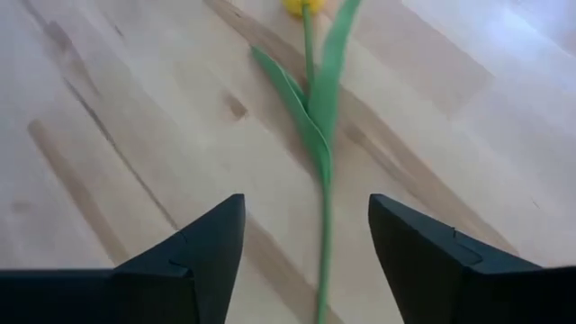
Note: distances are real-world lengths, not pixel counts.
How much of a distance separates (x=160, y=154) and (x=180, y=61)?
0.233ft

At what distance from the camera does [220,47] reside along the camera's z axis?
0.215 meters

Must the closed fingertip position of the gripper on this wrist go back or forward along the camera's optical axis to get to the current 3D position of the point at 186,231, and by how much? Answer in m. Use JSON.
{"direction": "back", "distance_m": 0.035}

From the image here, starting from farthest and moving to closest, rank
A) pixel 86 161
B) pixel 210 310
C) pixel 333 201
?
pixel 86 161 > pixel 333 201 > pixel 210 310

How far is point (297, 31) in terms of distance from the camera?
211 millimetres

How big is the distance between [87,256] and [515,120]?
0.290 metres

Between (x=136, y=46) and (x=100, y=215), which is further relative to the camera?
(x=136, y=46)

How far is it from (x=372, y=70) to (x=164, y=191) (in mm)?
163

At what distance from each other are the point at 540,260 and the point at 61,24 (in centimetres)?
37.4

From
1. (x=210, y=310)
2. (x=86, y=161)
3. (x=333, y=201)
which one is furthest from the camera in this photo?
(x=86, y=161)

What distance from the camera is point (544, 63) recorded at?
0.613 ft

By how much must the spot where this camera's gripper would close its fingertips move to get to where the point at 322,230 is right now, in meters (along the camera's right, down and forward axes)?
(0.012, 0.026, 0.071)

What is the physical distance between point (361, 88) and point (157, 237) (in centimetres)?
16.7

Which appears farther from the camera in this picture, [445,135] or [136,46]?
[136,46]

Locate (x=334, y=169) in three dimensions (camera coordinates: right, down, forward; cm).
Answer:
(3.1, 0.7, 18.7)

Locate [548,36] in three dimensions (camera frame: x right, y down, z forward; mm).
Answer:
(173, -81, 190)

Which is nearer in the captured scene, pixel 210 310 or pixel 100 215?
pixel 210 310

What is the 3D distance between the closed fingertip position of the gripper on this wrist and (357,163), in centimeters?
8.6

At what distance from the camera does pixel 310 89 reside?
20.0 centimetres

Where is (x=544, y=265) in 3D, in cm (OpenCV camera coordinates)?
(14.6, 6.1, 16.3)

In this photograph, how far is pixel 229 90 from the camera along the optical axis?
206 millimetres

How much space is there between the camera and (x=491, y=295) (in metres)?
0.052

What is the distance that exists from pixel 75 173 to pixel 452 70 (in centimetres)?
27.0

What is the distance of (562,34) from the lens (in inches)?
7.46

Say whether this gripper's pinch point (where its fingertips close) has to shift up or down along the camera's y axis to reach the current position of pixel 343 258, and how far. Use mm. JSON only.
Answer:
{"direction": "down", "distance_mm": 42}

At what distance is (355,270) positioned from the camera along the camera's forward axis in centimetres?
17.3

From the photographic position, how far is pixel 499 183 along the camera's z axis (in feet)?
0.573
